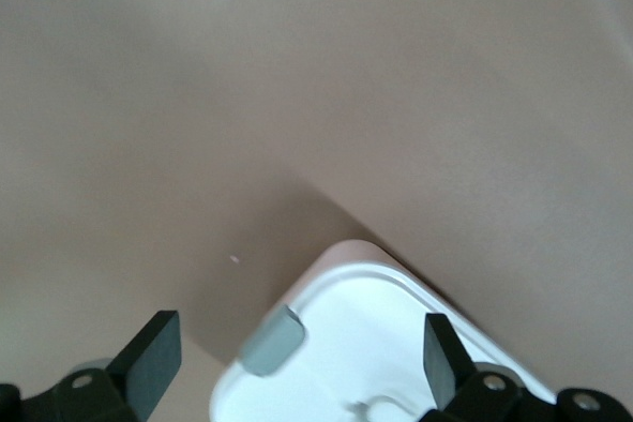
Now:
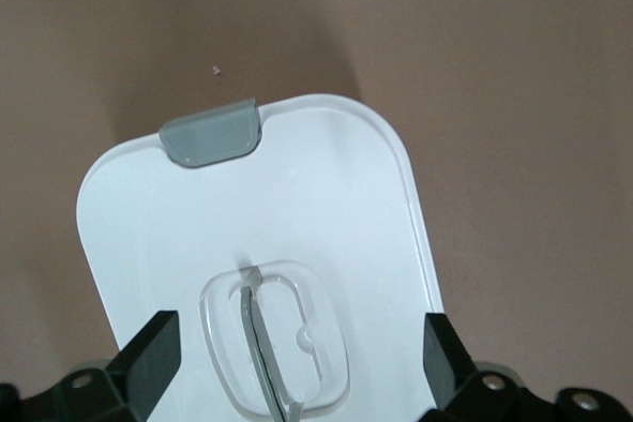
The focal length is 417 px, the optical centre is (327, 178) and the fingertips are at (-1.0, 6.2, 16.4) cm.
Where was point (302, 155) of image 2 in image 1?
[341, 320]
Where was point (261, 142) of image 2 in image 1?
[310, 331]
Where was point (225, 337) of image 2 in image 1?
out of view
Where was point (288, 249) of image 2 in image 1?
[369, 378]
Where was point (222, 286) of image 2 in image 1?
out of view
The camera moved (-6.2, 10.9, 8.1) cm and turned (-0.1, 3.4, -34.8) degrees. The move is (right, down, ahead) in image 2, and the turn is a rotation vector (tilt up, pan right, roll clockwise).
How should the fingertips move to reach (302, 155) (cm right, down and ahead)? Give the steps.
Same point in image 1: (341, 320)
Lens distortion: small
Corrected for the turn = (341, 320) rotated by (0.1, -3.4, 34.8) degrees = (234, 295)
Parallax in y = 295 − 155 = 140 px
Pixels from centre = 295 − 178 = 117 px
Depth = (focal length × move down − pixels from centre × move ahead) / parallax = (417 × 10.9 − 117 × 8.1) / 140 = (4545.3 − 947.7) / 140 = 3597.6 / 140 = 25.7 cm
Right of the camera = (x − centre x) × depth / focal length = (302 − 327) × 25.7 / 417 = -1.5 cm
Down from the camera = (y − centre y) × depth / focal length = (155 − 178) × 25.7 / 417 = -1.4 cm
Offset = (right, down, depth) − fingertips = (-1.5, -1.4, 25.7) − (-1.0, 6.2, 16.4) = (-0.5, -7.6, 9.3) cm
Is that point where the fingertips would close? no
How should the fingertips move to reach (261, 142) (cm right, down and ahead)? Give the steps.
Same point in image 1: (310, 331)
Lens distortion: small
Corrected for the turn = (310, 331) rotated by (0.1, -3.4, 34.8) degrees = (202, 287)
Parallax in y = 287 − 142 = 145 px
Pixels from centre = 287 − 178 = 109 px
Depth = (focal length × move down − pixels from centre × move ahead) / parallax = (417 × 10.9 − 109 × 8.1) / 145 = (4545.3 − 882.9) / 145 = 3662.4 / 145 = 25.3 cm
Right of the camera = (x − centre x) × depth / focal length = (261 − 327) × 25.3 / 417 = -4.0 cm
Down from the camera = (y − centre y) × depth / focal length = (142 − 178) × 25.3 / 417 = -2.2 cm
Offset = (right, down, depth) − fingertips = (-4.0, -2.2, 25.3) − (-1.0, 6.2, 16.4) = (-3.0, -8.4, 8.9) cm
Is that point where the fingertips would close? no
